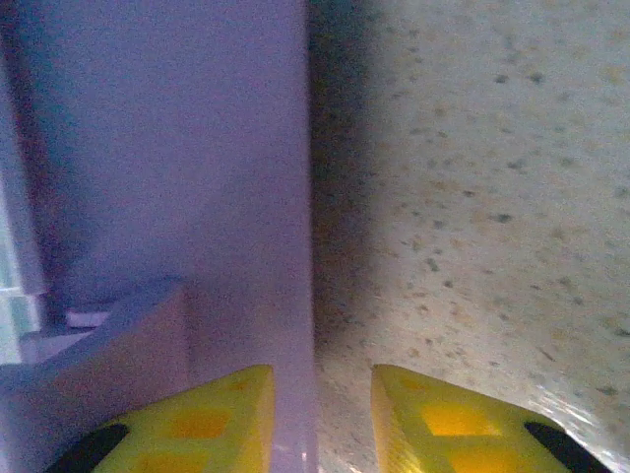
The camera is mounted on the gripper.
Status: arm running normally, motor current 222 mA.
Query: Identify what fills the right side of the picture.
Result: It is a pale surface with dark and tan speckles.
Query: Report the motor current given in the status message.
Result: The motor current is 222 mA.
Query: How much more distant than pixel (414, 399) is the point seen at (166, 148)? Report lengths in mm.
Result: 25mm
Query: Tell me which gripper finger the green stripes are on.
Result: Neither gripper finger has green stripes; they are yellow with orange patches.
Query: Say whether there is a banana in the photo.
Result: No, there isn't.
